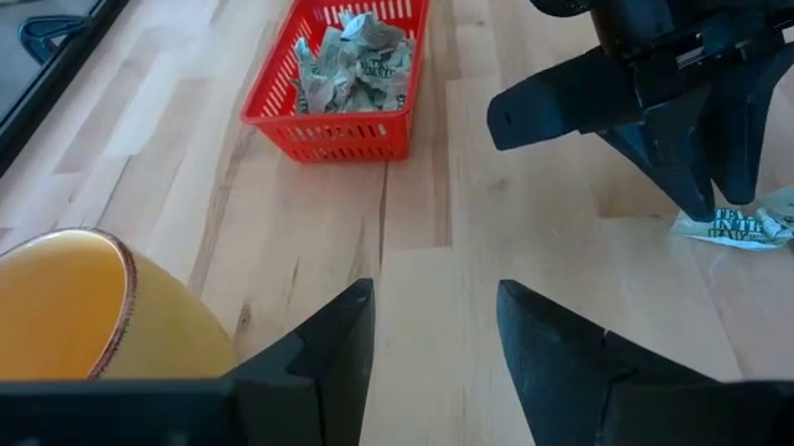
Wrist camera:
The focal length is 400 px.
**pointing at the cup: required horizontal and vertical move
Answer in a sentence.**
The planar move that aligns the end effector with the cup is 15.2 centimetres left and 5.1 centimetres down.

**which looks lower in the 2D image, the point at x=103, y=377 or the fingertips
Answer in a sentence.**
In the 2D image, the point at x=103, y=377 appears lower than the fingertips.

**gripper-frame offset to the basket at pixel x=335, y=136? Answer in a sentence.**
To bring the fingertips to the basket, the gripper must move 5.3 centimetres left, 2.1 centimetres up and 17.1 centimetres forward.

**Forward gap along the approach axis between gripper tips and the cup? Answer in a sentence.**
Only counting the approach direction, the cup is forward of the fingertip plane by 6.6 centimetres.

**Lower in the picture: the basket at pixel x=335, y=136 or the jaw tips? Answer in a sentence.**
In the picture, the jaw tips appear lower than the basket at pixel x=335, y=136.

